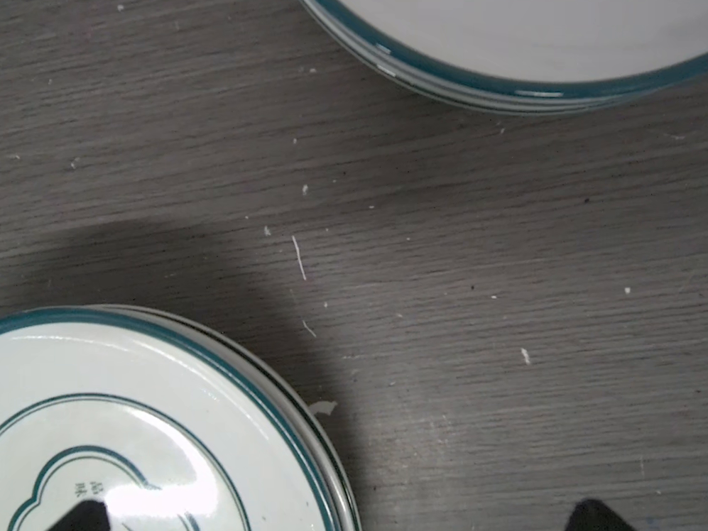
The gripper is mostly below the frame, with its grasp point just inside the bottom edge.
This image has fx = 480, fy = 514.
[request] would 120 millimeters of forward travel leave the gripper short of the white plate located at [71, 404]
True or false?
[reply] false
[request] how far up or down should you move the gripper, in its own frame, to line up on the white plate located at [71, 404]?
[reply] down by 26 millimeters
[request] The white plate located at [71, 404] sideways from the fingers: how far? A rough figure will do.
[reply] left by 93 millimeters
